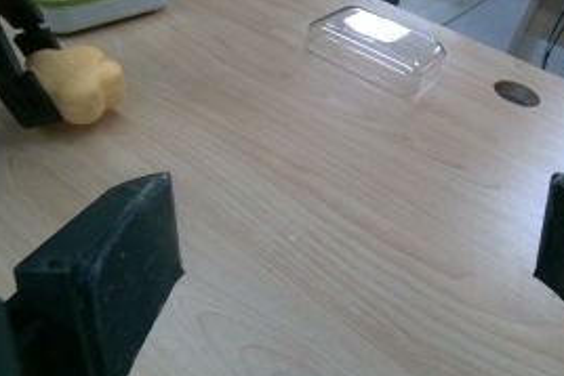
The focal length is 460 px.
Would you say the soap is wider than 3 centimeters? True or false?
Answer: True.
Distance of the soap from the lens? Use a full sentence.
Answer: From the look of it, the soap is 29.7 centimeters from the camera.
